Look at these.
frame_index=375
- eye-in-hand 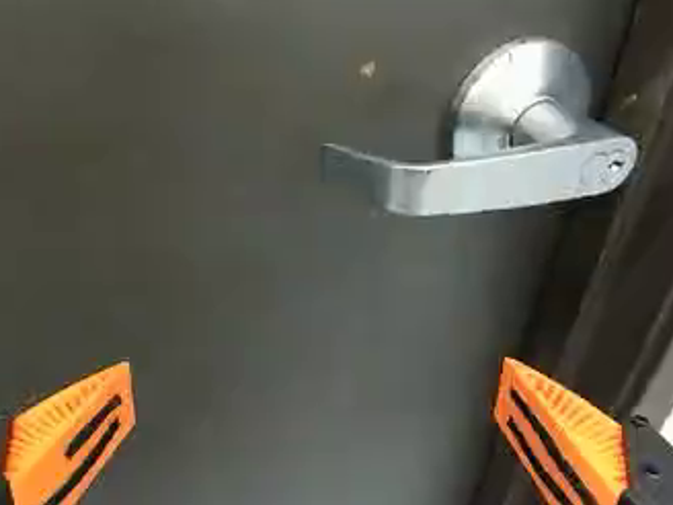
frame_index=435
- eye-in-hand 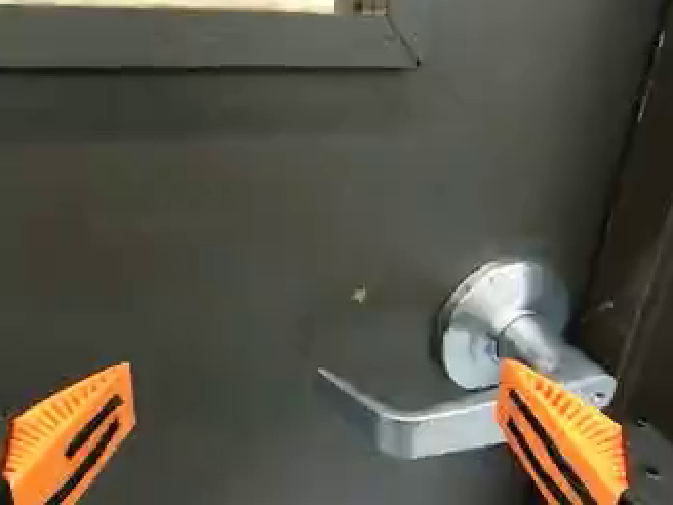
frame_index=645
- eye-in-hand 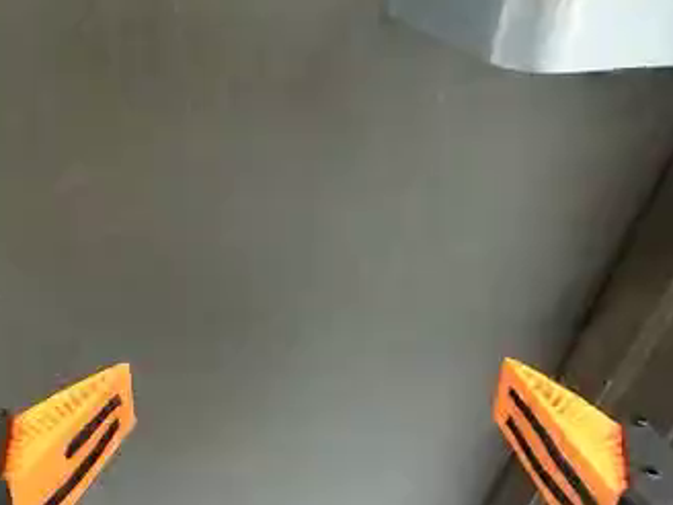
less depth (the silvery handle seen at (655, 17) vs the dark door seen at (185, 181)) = the silvery handle
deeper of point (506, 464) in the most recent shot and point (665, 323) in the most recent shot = point (506, 464) in the most recent shot
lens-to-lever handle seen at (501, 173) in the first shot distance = 21.3 cm
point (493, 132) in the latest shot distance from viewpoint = 22.0 cm
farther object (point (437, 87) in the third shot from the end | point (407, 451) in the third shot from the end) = point (407, 451) in the third shot from the end
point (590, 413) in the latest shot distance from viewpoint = 14.8 cm
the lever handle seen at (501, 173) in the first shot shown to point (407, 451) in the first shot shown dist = 28.2 cm
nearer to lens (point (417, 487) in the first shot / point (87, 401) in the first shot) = point (87, 401) in the first shot
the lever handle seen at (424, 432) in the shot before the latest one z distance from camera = 21.2 cm
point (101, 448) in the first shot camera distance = 15.8 cm
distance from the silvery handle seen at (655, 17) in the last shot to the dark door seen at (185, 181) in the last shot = 15.3 cm
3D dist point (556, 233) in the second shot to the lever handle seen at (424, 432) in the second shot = 14.3 cm
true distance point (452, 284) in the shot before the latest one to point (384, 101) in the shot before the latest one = 10.8 cm
